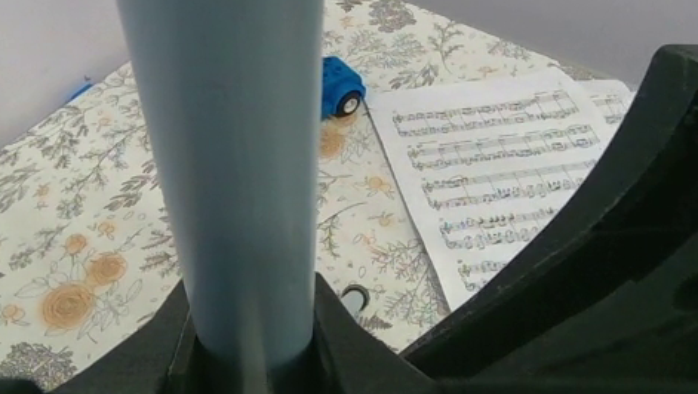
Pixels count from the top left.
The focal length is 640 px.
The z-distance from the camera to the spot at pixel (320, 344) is 9.6 centimetres.
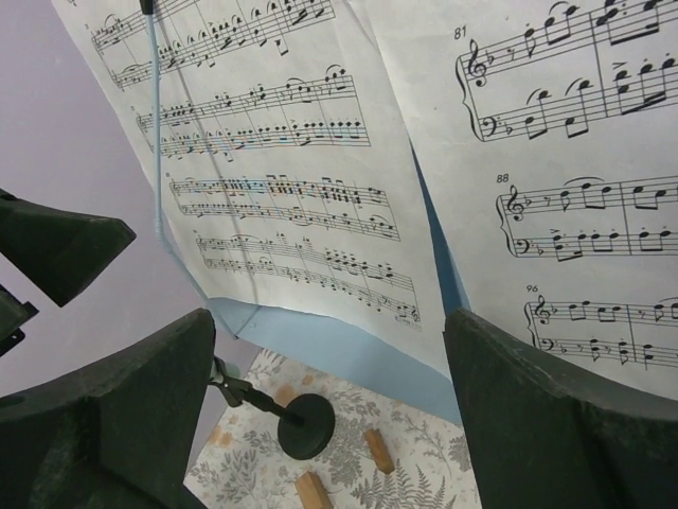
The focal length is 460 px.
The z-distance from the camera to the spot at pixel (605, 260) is 13.3 centimetres.
